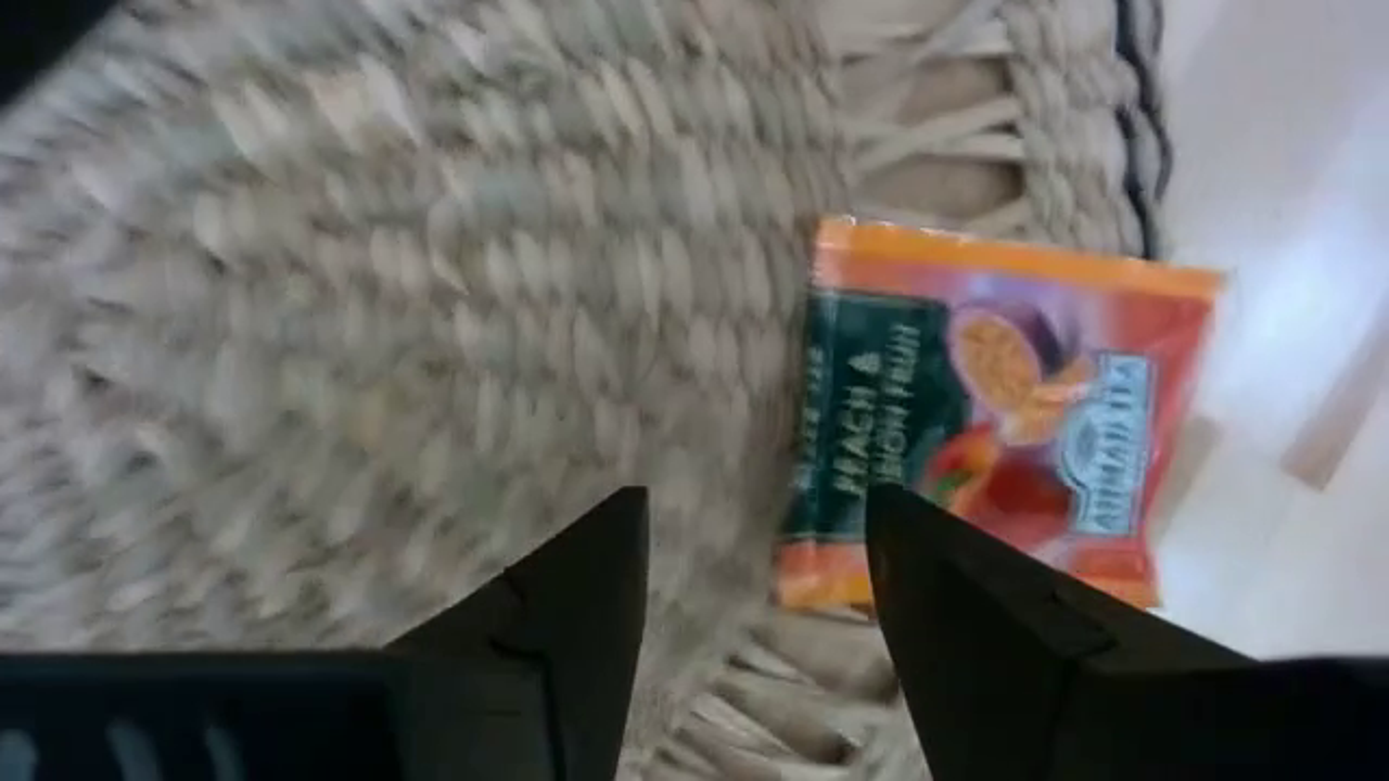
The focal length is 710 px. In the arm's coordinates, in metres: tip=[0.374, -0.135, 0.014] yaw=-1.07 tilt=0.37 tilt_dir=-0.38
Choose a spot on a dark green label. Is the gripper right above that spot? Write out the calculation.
Dark green label: pixel (884, 411)
Going straight down, the gripper lands at: (748, 508)
Offset right in the picture ≈ 0.019 m
Offset up in the picture ≈ 0.017 m
Picture right, in the arm's axes = (cos(yaw), sin(yaw)) = (cos(-1.07), sin(-1.07)) = (0.480, -0.877)
Picture up, in the arm's axes = (-sin(yaw), cos(yaw)) = (0.877, 0.480)
Move = offset right · picture right + offset up · picture up = 0.019 · (0.480, -0.877) + 0.017 · (0.877, 0.480) = (0.024, -0.009) m
Target = tip + move = (0.374, -0.135) + (0.024, -0.009) = (0.398, -0.144) m
Distance to move = √(0.024² + (-0.009)²) = 0.026 m
Lined up (within 0.02 m)? 0.026 ≥ 0.02, so no
